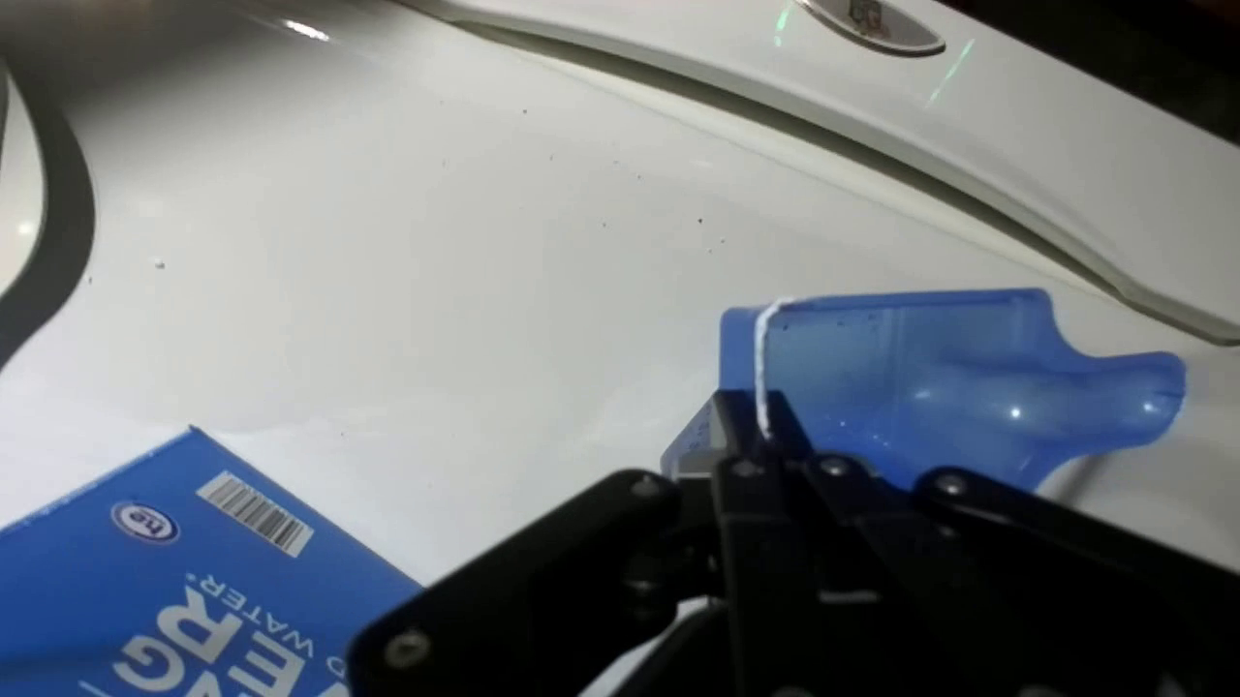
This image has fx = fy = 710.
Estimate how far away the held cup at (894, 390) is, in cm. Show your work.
Physical span ≈ 10.5 cm
Edge pixels: (723, 390), (1186, 390)
Span in pixels = 1186 - 723 = 463 px
Distance = focal length · physical span / span in pixels = 710 · 10.5 / 463 = 16.1 cm
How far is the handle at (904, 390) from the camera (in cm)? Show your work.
Physical span ≈ 10.5 cm
Edge pixels: (721, 390), (1186, 390)
Span in pixels = 1186 - 721 = 465 px
Distance = focal length · physical span / span in pixels = 710 · 10.5 / 465 = 16.0 cm
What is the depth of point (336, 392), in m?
0.291
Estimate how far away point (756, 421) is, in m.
0.151
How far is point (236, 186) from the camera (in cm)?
27.6
